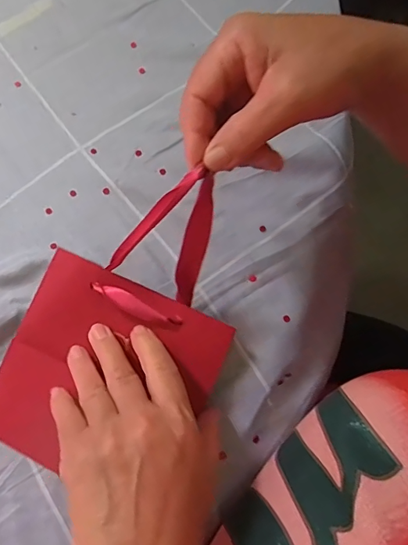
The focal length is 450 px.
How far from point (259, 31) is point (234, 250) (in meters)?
0.158

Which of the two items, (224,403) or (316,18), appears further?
(224,403)

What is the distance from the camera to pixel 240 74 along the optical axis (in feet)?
0.783

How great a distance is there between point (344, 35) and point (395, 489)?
228mm

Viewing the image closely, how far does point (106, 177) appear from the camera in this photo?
35.8 cm

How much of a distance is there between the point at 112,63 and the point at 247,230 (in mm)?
199

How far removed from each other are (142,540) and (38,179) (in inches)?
10.62

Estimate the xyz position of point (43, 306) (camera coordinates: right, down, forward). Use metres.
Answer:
(-0.113, 0.024, 0.307)

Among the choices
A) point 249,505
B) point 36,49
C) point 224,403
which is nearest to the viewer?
point 249,505

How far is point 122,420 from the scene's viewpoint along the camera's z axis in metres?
0.243

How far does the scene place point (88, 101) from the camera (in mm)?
382

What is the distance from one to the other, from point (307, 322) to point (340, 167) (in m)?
0.134

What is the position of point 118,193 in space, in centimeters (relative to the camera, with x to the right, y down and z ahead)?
(-7.0, -6.5, 35.7)

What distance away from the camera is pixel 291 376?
0.341 meters

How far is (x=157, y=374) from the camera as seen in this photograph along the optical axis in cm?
26.7

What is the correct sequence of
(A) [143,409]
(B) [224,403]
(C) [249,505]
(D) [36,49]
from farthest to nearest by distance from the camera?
(D) [36,49] → (B) [224,403] → (C) [249,505] → (A) [143,409]

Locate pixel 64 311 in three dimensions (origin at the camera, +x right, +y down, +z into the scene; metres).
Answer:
(-0.098, 0.027, 0.307)

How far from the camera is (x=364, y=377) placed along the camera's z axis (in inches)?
12.06

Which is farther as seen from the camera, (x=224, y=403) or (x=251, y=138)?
(x=224, y=403)

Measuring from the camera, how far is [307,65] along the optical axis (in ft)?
0.729

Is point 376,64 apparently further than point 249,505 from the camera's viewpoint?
No

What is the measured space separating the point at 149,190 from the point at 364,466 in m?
0.238

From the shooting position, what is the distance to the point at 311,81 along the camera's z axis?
223mm
